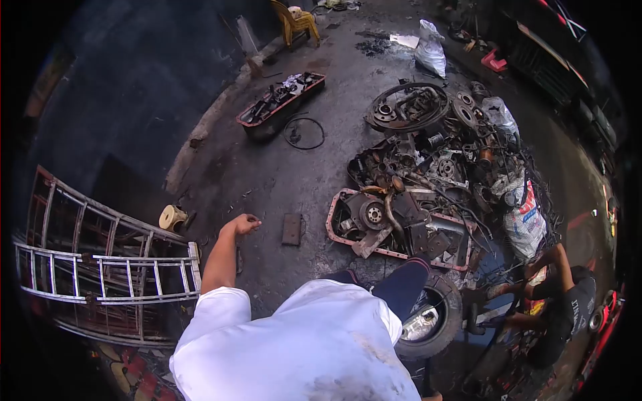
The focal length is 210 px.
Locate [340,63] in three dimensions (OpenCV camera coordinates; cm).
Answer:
(21.6, -191.1, 226.9)

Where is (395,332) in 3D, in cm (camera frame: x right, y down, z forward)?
(20.5, 36.8, 48.6)

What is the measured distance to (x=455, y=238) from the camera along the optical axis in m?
1.302

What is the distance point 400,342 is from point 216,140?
9.005ft

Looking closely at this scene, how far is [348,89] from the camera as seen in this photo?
209.2 centimetres

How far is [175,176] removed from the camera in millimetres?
2057

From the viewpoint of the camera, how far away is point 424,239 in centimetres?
121.4

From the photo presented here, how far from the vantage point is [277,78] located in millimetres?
2361

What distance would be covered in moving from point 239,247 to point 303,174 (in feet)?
2.870

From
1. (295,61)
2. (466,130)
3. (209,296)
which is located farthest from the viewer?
(295,61)

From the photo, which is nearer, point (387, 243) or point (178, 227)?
point (387, 243)

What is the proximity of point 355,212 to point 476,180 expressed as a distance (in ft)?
3.805

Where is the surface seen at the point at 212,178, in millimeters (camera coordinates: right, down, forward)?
(-1250, -299, 2039)

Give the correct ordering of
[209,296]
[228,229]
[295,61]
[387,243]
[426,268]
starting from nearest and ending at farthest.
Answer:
[209,296] < [228,229] < [426,268] < [387,243] < [295,61]

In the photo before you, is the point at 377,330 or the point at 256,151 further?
the point at 256,151

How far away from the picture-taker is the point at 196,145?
2.118 metres

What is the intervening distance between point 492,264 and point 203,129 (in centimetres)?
348.3

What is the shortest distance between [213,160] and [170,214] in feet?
2.630

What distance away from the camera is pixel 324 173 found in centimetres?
179.6

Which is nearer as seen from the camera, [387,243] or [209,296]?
[209,296]

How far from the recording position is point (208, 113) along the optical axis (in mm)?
2263

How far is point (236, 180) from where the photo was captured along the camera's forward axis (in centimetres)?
196.0

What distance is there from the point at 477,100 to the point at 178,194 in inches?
153.20
